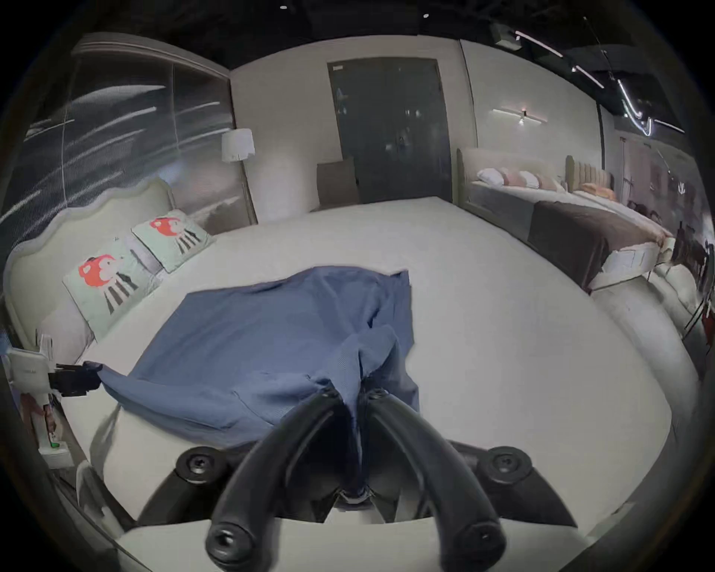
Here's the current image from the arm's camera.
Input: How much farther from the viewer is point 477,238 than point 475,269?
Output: 0.147 m
